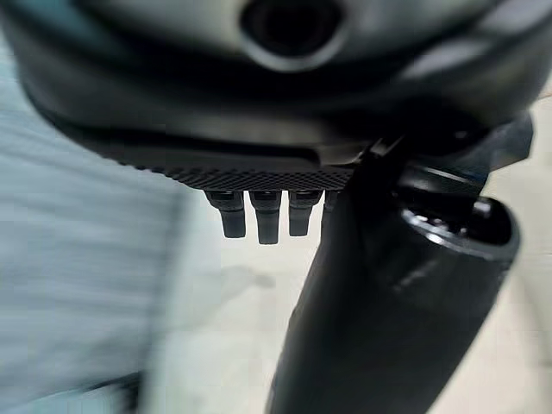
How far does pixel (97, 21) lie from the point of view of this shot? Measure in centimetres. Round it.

Roughly 4cm.

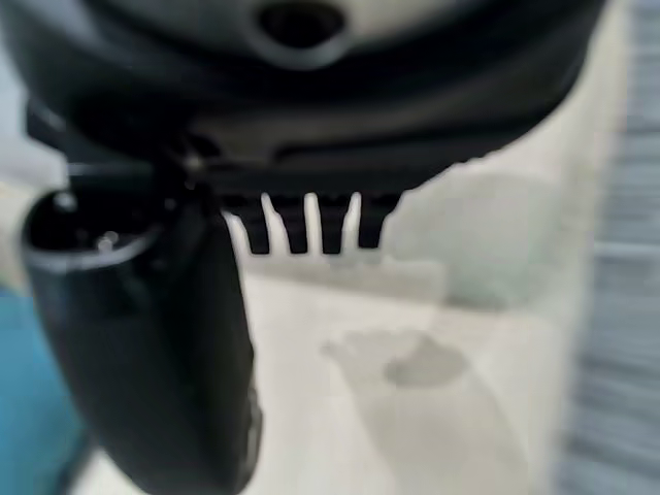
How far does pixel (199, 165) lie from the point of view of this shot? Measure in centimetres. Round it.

Roughly 6cm.

